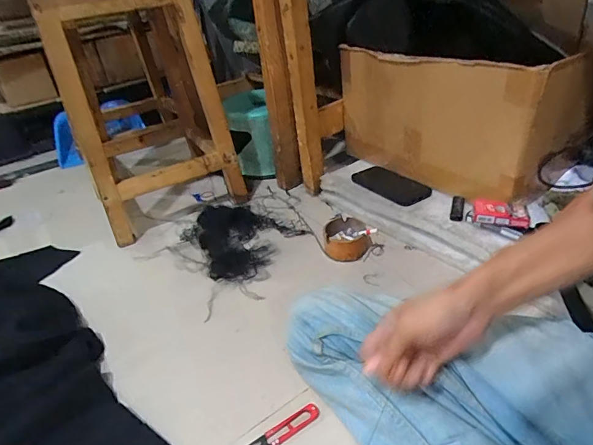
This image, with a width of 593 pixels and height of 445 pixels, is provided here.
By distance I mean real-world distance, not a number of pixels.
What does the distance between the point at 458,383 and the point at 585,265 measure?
0.564ft

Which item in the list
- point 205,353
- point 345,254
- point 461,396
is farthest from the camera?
point 345,254

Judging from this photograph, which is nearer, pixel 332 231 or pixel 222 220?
pixel 332 231

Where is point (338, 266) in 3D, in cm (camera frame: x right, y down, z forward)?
(7.9, 8.1, 74.5)

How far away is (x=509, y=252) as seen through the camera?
396 millimetres

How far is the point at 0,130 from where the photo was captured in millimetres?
1370

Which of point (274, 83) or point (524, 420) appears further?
point (274, 83)

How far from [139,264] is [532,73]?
76.2 cm

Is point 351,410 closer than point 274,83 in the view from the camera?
Yes

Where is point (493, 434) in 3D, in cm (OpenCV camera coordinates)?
(19.7, 21.1, 39.6)

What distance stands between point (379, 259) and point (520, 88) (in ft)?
1.185

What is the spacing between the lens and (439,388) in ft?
1.386

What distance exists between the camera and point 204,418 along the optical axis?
1.741ft

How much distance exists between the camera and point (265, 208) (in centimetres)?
93.3

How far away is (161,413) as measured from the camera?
542 mm

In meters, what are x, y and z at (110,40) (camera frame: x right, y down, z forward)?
(-0.661, -0.648, 1.452)

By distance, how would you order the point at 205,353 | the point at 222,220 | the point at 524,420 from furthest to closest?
1. the point at 222,220
2. the point at 205,353
3. the point at 524,420

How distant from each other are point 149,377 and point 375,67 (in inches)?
27.63

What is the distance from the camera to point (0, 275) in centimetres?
80.6

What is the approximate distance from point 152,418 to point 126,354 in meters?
0.123

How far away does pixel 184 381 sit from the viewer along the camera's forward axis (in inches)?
22.85

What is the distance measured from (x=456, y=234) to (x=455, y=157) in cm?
15.0

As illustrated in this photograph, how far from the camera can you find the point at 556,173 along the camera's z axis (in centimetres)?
75.8
